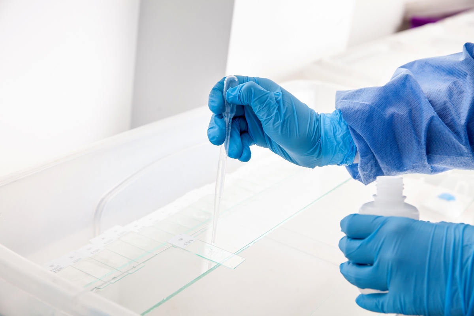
Compute the real length of the plastic transfer pipette at (223, 152). I need it in centimetres. A rough figure will do. Digits only.
15
Let's figure out how wide the white plastic bottle at (388, 206) is. I need it in centimetres. A rough figure will do. Digits only.
5
Taking depth into account, what's the distance between the plastic transfer pipette at (223, 152) and the white plastic bottle at (388, 206) (centimetres)? A rough figure will do. Digits only.
15
